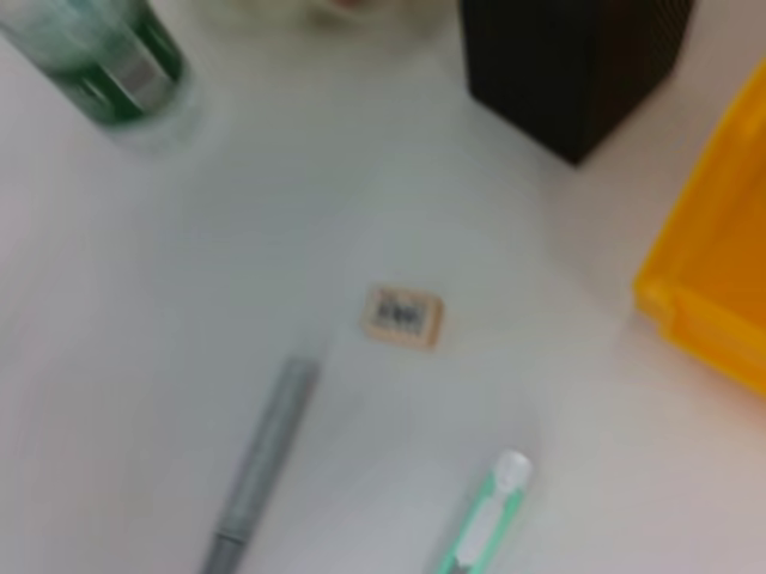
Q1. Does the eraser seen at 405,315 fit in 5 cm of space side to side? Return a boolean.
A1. true

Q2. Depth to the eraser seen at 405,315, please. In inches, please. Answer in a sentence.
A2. The estimated depth of the eraser seen at 405,315 from the camera is 12.6 in.

